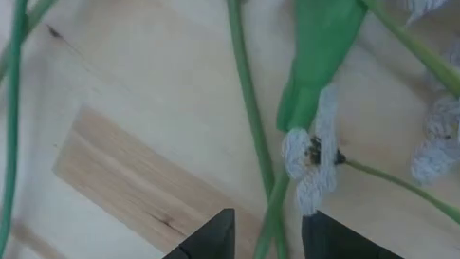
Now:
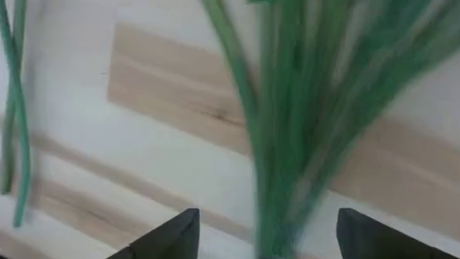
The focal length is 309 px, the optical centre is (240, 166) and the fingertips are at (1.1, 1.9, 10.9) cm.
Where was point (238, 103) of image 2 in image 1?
[187, 215]
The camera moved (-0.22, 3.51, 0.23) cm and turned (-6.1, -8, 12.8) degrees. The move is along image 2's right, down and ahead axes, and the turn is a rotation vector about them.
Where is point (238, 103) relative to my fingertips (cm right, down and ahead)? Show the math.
Match in image 1: (187, 215)
Lens distortion: small
With the camera's turn undone = (187, 215) rotated by (6.1, 8, -12.8) degrees = (239, 187)
Parallax in y = 187 − 103 = 84 px
Pixels from centre = 187 − 166 = 21 px
Depth = (focal length × move down − pixels from centre × move ahead) ÷ parallax = (309 × 3.51 − 21 × 0.23) ÷ 84 = (1084.59 − 4.83) ÷ 84 = 1079.76 ÷ 84 = 12.9 cm
Right of the camera = (x − centre x) × depth ÷ focal length = (238 − 240) × 12.9 ÷ 309 = -0.1 cm
Down from the camera = (y − centre y) × depth ÷ focal length = (103 − 166) × 12.9 ÷ 309 = -2.6 cm
From the fingertips = (right, down, depth) − fingertips = (-0.1, -2.6, 12.9) − (1.1, 1.9, 10.9) = (-1.2, -4.5, 2.0) cm
Between the fingers? no
